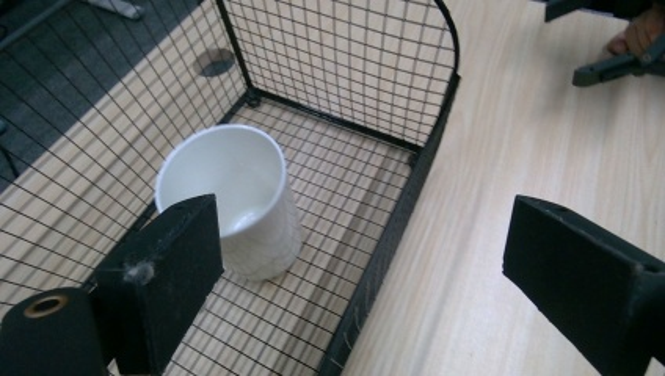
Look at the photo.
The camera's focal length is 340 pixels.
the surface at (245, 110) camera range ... 355 millimeters
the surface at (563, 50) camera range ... 379 millimeters
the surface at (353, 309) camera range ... 158 millimeters
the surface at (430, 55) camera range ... 386 millimeters
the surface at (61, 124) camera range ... 1128 millimeters
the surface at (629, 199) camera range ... 288 millimeters
